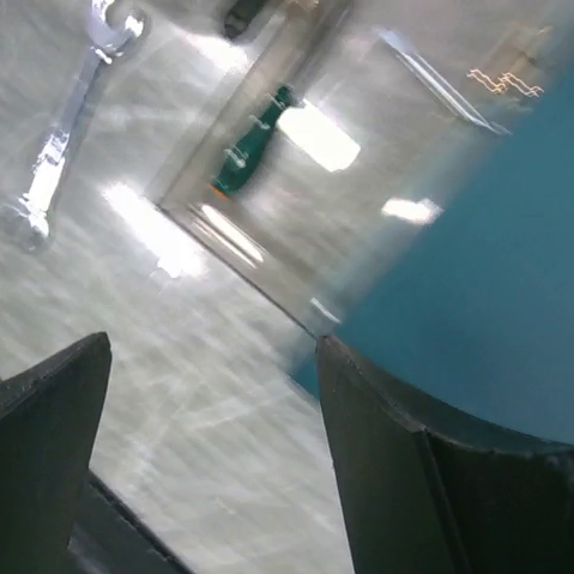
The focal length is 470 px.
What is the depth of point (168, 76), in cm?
35.9
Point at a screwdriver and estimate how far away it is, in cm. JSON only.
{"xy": [243, 156], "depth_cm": 35.4}
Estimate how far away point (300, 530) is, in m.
0.400
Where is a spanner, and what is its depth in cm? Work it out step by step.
Pixel: (24, 218)
Edge pixels: (17, 242), (111, 27)
Apparent size = √((111 − 17)² + (242 − 27)²) = 235 px
True size ≈ 19.6 cm
Distance = focal length × true size ÷ apparent size = 470 × 19.6 ÷ 235 = 39.2 cm
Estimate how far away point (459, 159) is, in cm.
31.8
